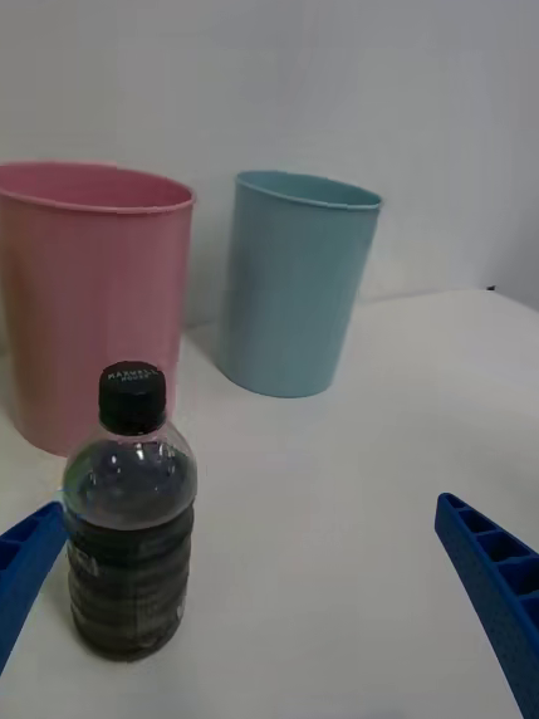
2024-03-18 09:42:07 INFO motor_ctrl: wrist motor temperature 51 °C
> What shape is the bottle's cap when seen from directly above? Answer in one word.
Round
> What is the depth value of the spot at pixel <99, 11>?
45.5 cm.
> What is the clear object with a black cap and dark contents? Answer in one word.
Bottle
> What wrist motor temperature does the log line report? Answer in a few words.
51 °C
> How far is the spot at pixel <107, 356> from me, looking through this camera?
38.4 cm.
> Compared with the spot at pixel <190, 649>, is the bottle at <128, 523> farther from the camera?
No.
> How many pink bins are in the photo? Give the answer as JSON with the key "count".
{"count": 1}
